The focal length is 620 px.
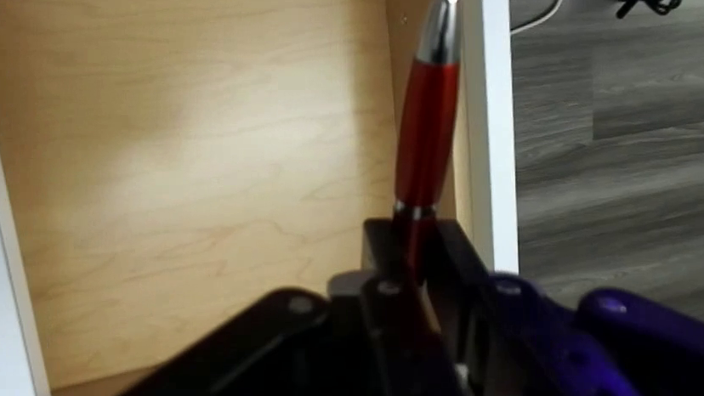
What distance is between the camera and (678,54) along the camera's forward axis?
5.456 ft

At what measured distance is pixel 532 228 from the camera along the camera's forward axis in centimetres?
158.4

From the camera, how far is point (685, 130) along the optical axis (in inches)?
67.82

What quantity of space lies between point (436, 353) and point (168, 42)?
364 millimetres

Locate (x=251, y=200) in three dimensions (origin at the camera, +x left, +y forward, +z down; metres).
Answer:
(0.075, 0.456, 0.002)

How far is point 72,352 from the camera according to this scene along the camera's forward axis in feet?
1.386

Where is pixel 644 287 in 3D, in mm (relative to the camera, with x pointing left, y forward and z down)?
(-789, 1776, 243)

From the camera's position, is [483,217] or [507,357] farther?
[483,217]

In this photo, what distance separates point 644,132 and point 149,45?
153.9cm

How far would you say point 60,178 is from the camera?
39.8cm

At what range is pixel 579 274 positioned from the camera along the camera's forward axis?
167.4 centimetres

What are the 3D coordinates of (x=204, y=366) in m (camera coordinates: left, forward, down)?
(0.024, 0.100, 0.028)

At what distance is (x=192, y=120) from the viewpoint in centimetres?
42.8

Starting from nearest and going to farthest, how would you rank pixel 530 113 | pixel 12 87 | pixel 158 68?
1. pixel 12 87
2. pixel 158 68
3. pixel 530 113

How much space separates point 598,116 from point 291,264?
1320 millimetres

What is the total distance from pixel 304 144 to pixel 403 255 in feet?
1.070

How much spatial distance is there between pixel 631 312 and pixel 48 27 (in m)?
0.378

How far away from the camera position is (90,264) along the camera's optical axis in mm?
416

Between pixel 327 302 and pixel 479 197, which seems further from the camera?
pixel 479 197

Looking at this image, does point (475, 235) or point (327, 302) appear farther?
point (475, 235)

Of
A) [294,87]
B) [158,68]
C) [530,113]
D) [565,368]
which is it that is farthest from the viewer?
[530,113]

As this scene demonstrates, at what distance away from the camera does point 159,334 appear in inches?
17.58

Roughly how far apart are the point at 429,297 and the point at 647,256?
1.773 metres
